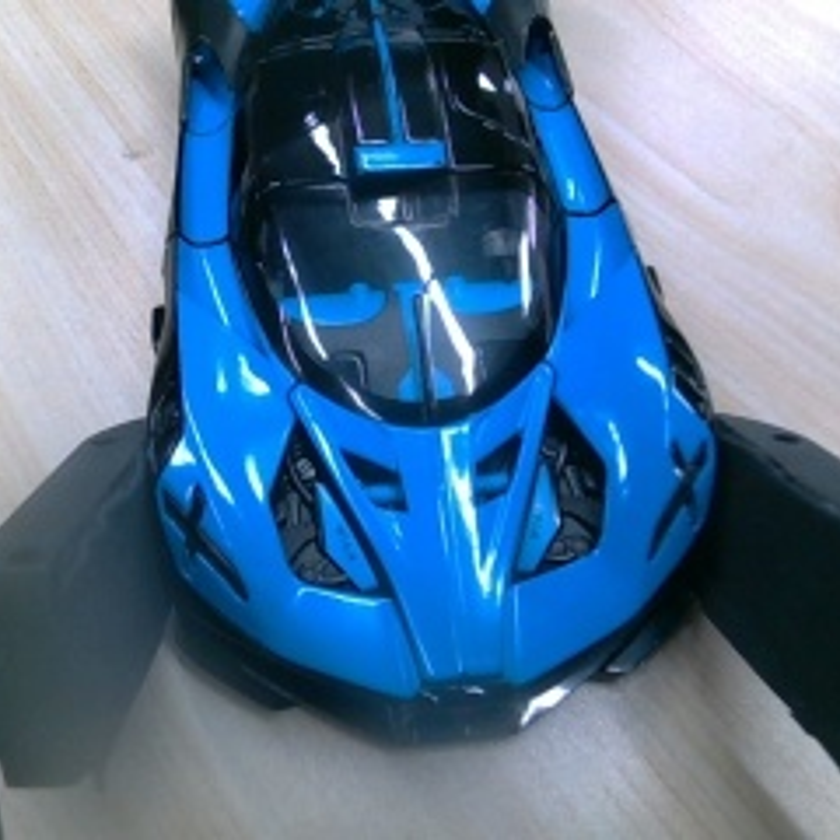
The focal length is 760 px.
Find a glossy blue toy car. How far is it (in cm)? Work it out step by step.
Position in the image: (432, 435)
Opposite edges: (159, 369), (698, 369)
Span in the image = 698 - 159 = 539 px
Physical span ~ 5.9 cm
Distance = focal length * physical span / span in the image = 760 * 5.9 / 539 = 8.3 cm
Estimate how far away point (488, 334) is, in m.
0.09
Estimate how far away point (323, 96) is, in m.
0.10
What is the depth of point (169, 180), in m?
0.14
